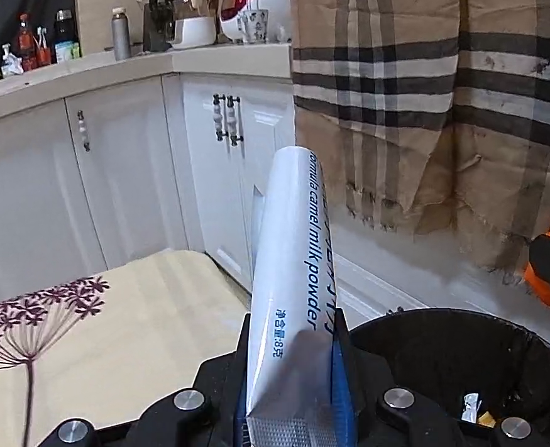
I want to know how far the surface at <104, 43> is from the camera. roughly 1.35 meters
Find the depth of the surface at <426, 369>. roughly 0.37 meters
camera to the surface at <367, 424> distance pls roughly 0.07 meters
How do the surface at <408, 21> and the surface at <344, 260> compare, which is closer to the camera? the surface at <408, 21>
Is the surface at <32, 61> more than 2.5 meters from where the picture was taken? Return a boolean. false
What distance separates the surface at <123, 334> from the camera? roughly 0.27 meters
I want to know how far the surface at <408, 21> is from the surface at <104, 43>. roughly 1.40 meters
